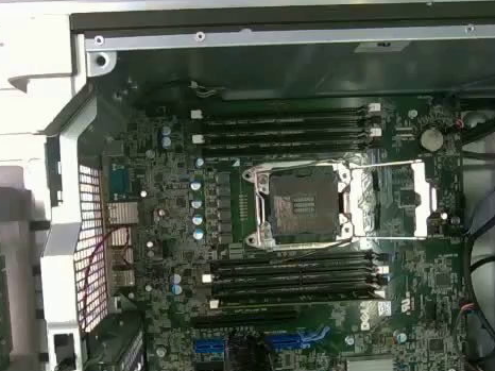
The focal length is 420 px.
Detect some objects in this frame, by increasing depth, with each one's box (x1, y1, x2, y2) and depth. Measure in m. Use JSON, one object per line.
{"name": "black RAM slot", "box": [205, 106, 368, 127], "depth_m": 0.354}
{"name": "black RAM slot", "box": [203, 118, 369, 138], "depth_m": 0.358}
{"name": "black RAM slot", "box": [204, 129, 369, 147], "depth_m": 0.358}
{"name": "black RAM slot", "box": [202, 140, 371, 157], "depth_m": 0.359}
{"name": "black RAM slot", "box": [211, 260, 374, 280], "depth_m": 0.359}
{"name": "black RAM slot", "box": [219, 286, 376, 309], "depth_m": 0.360}
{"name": "black RAM slot", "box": [214, 277, 374, 299], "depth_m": 0.362}
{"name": "black RAM slot", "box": [191, 310, 298, 330], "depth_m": 0.363}
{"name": "black RAM slot", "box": [212, 269, 374, 293], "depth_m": 0.363}
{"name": "black RAM slot", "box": [211, 250, 388, 268], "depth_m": 0.363}

